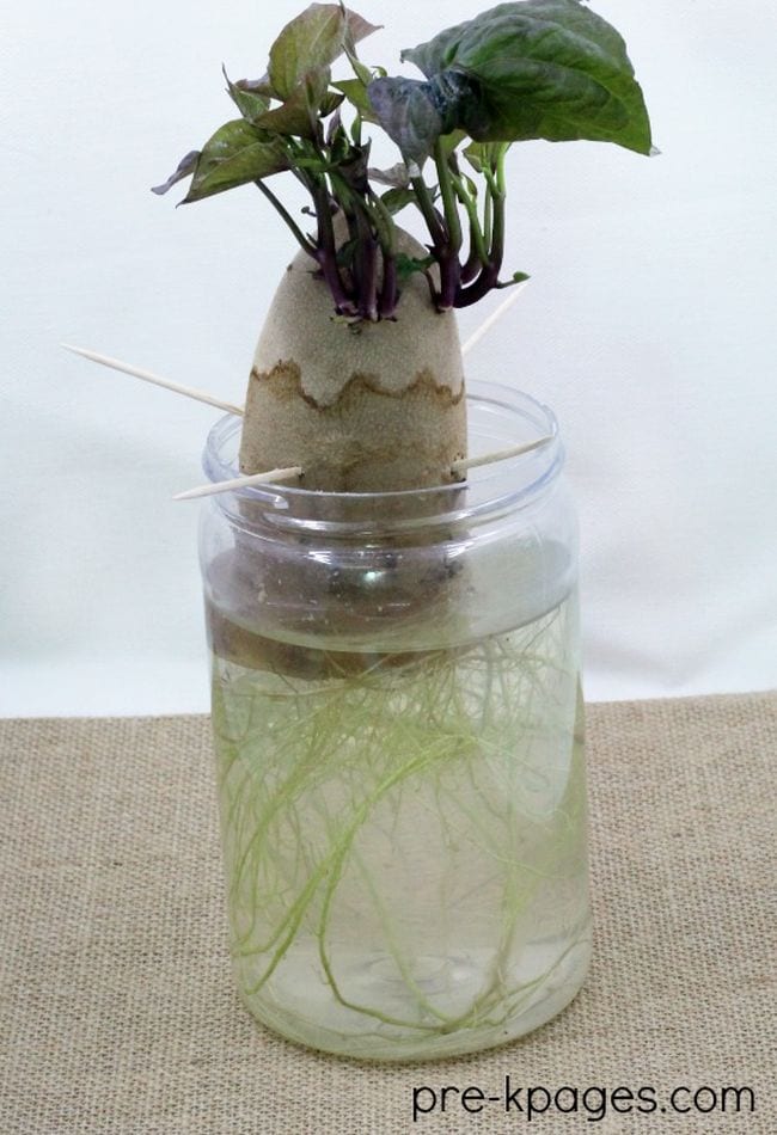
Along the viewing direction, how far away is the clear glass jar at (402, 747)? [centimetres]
62.0 centimetres
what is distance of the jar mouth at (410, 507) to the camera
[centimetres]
60.0 centimetres
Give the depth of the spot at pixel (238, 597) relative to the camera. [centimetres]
62.2 centimetres
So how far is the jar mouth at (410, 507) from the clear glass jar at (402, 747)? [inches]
2.3 inches
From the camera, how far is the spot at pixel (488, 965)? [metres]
0.634 metres
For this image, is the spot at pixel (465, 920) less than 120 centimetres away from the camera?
yes
